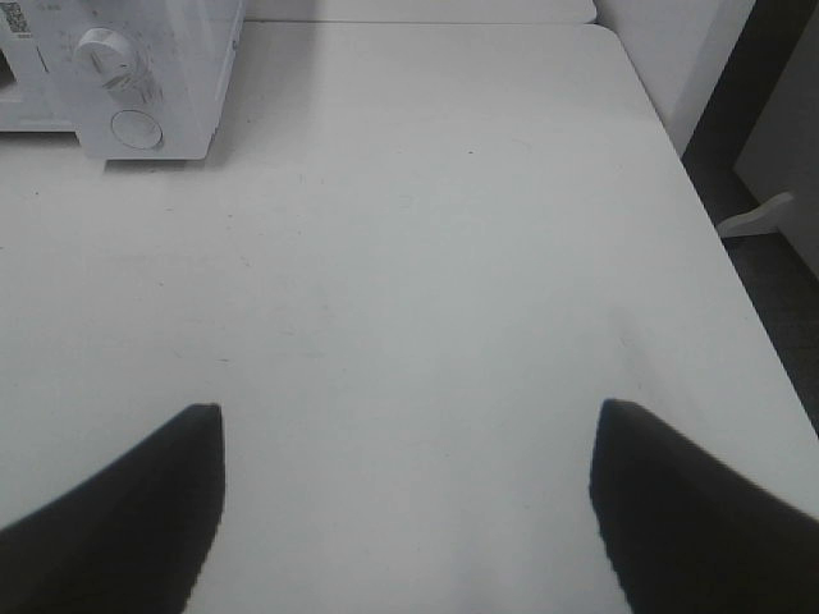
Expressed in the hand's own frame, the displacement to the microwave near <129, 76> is 181 millimetres left, 47 millimetres up and 358 millimetres forward.
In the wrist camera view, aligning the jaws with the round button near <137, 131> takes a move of 197 millimetres left and 5 millimetres up.
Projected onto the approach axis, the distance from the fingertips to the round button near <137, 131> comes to 397 millimetres.
